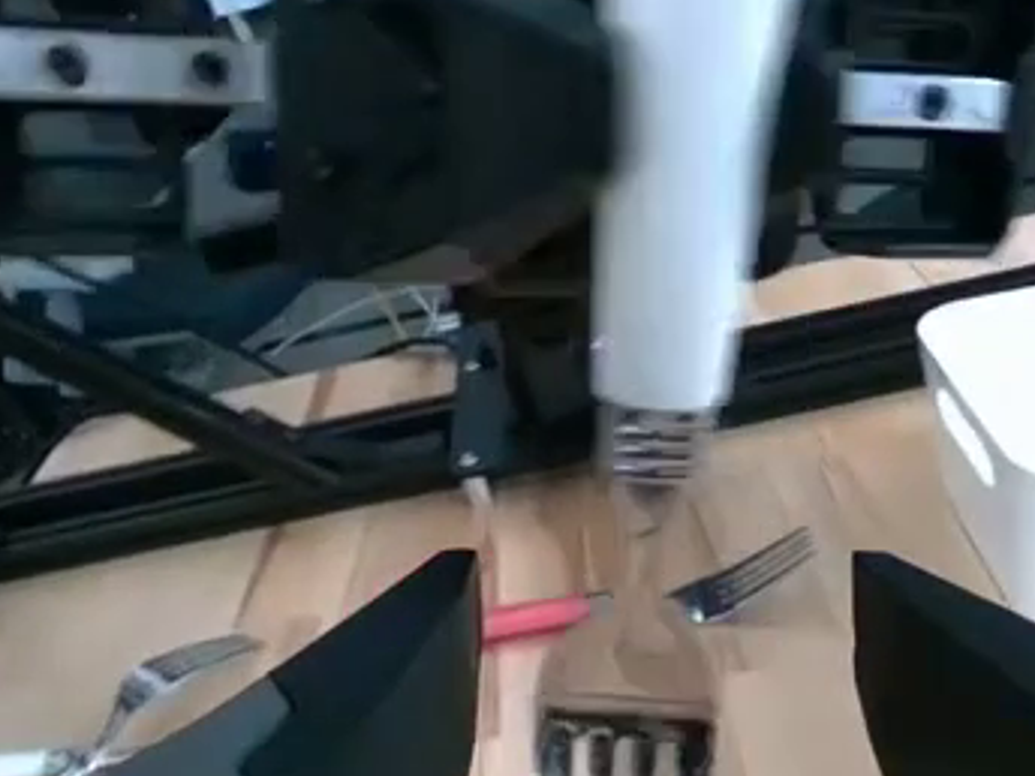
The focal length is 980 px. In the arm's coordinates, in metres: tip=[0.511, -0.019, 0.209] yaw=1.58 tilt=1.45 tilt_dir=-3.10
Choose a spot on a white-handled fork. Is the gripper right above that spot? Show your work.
White-handled fork: pixel (663, 209)
Where the gripper would land: (677, 584)
Offset right in the image ~ 0.006 m
Offset up in the image ~ 0.005 m
Image right, in the arm's axes = (cos(yaw), sin(yaw)) = (cos(1.58), sin(1.58)) = (-0.009, 1.000)
Image up, in the arm's axes = (-sin(yaw), cos(yaw)) = (-1.000, -0.009)
Move = offset right * image right + offset up * image up = 0.006 * (-0.009, 1.000) + 0.005 * (-1.000, -0.009) = (-0.005, 0.006) m
Goal = tip + move = (0.511, -0.019) + (-0.005, 0.006) = (0.506, -0.013) m
Length of the move = sqrt((-0.005)**2 + 0.006**2) = 0.008 m
Lined up (within 0.02 m)? 0.008 < 0.02, so yes
